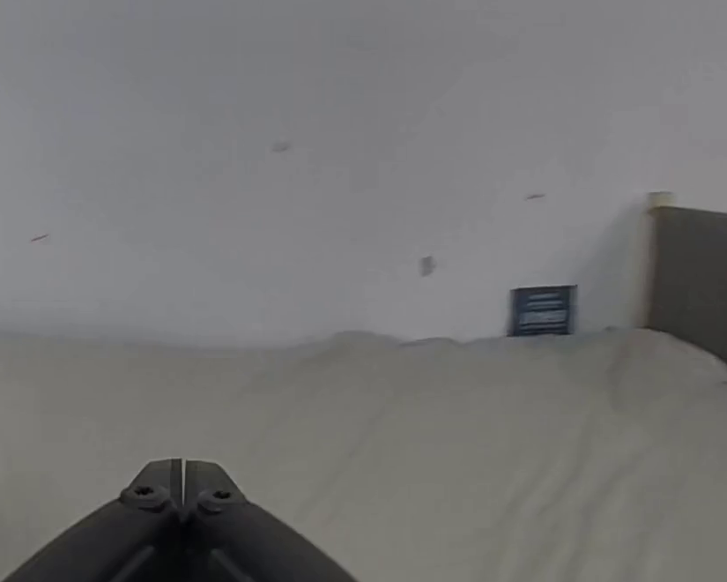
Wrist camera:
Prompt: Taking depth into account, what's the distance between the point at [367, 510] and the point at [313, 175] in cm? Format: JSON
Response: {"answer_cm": 78.9}

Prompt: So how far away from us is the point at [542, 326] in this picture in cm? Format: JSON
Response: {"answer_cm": 126.8}

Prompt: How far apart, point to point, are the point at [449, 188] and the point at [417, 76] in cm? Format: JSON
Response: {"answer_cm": 26.9}

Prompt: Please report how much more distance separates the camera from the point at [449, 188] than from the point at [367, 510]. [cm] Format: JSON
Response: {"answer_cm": 61.8}

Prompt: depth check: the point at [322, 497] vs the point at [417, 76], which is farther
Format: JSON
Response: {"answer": "point at [417, 76]"}

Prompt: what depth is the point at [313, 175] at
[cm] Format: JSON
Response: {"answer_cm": 114.4}

